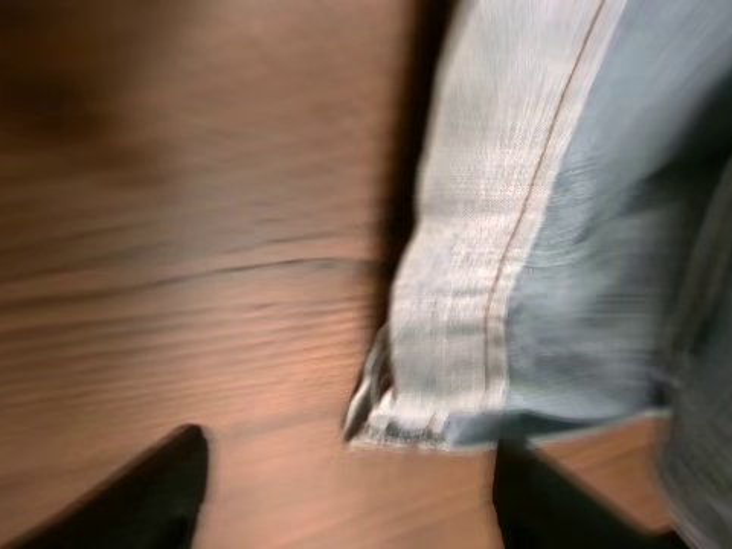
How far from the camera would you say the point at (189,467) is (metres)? about 0.084 m
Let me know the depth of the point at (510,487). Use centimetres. about 8.5 cm
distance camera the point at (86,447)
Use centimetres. about 15.6 cm
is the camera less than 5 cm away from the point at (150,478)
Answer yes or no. no
